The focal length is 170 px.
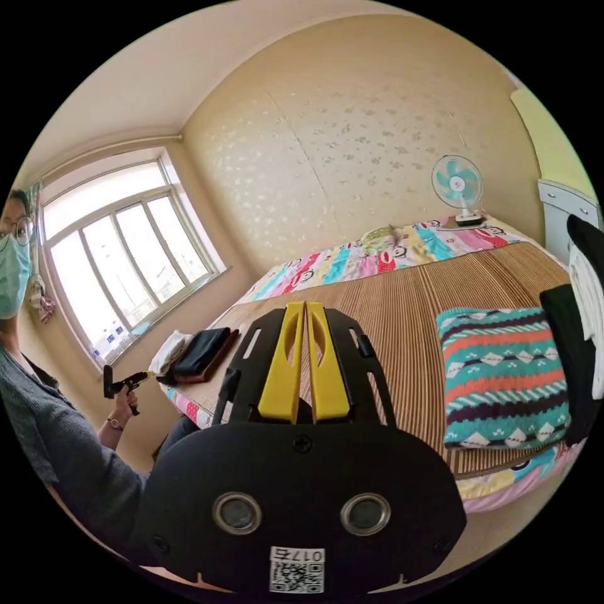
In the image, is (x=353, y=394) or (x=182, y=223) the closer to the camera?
(x=353, y=394)

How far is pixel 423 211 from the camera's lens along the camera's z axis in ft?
3.660

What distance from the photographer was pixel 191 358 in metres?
0.808

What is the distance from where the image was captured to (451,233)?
824 mm

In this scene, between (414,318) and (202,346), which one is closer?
(414,318)

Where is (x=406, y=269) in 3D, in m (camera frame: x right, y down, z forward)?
(0.515, -0.192, 0.756)

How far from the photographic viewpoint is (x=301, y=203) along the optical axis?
62.42 inches

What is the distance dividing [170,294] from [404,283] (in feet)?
7.420

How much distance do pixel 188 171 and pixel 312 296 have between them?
2556 millimetres

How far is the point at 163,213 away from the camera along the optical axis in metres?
1.680

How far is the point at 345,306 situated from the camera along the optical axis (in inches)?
29.42

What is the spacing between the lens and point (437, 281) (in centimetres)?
57.3

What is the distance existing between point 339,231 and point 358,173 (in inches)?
22.73

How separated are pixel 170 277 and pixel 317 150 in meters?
2.095

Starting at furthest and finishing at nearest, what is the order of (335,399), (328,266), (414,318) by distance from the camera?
(328,266) > (414,318) > (335,399)

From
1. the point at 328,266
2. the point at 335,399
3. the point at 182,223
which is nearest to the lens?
the point at 335,399

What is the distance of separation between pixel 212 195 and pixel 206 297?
1443mm

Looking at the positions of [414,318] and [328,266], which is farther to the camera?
[328,266]

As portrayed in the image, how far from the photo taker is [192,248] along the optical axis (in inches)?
79.49

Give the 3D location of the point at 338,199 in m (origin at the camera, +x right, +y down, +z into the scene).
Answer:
(0.346, -1.004, 1.405)

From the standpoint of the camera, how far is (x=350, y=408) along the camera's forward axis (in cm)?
6.0

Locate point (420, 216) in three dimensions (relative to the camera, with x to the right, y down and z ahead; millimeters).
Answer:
(1010, -781, 1154)

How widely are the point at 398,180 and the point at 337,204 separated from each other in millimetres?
594
